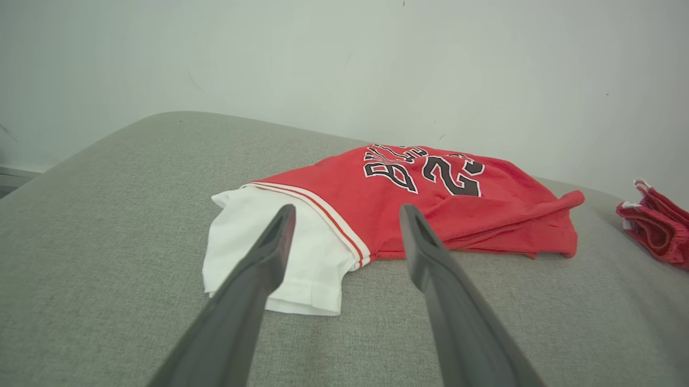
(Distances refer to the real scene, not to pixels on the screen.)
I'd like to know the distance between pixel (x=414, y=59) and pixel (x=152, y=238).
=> approximately 548 millimetres
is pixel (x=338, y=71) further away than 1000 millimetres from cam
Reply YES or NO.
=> NO
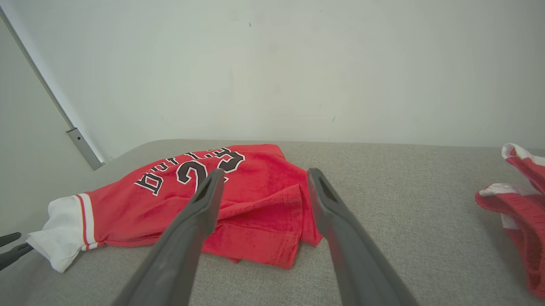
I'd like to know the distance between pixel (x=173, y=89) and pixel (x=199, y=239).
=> approximately 675 millimetres
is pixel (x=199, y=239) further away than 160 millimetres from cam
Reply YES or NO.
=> NO
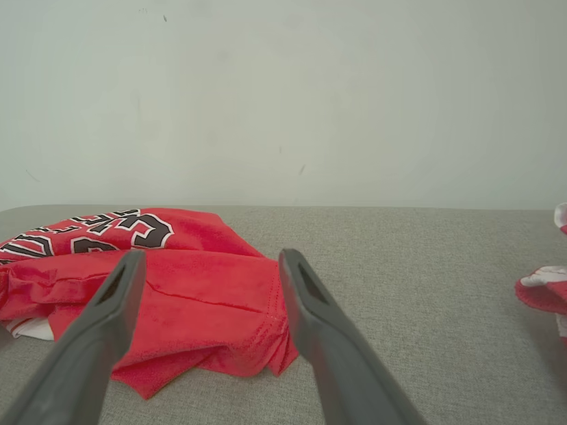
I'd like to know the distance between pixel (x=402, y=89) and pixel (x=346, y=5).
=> approximately 129 millimetres
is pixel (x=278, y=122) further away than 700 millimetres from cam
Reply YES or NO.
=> NO
